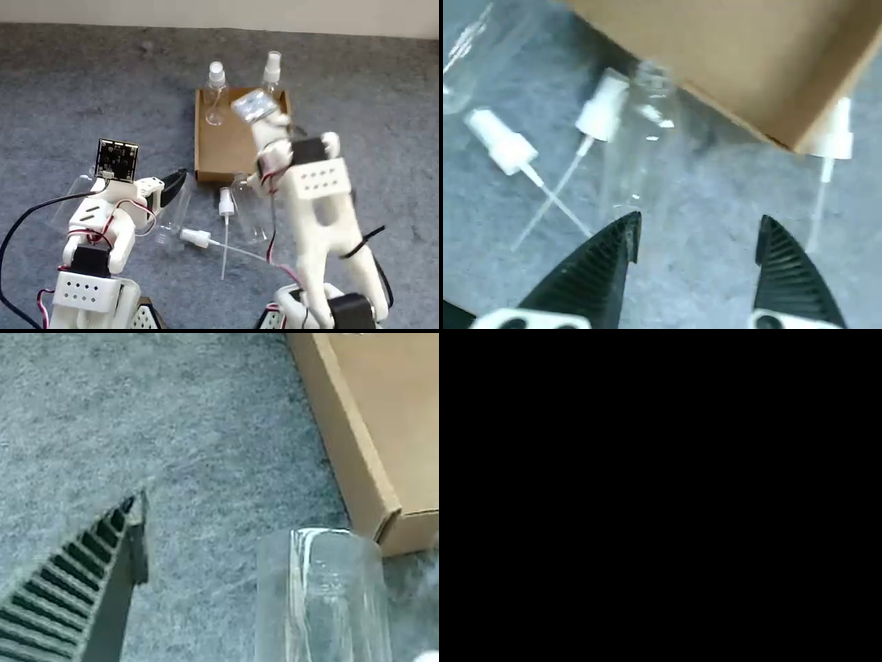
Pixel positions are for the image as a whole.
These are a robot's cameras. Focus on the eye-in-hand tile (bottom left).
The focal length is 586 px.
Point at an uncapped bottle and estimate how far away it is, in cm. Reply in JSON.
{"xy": [325, 630], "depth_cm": 20.7}
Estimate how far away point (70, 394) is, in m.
0.271
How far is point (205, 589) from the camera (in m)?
0.218
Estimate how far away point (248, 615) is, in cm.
21.1
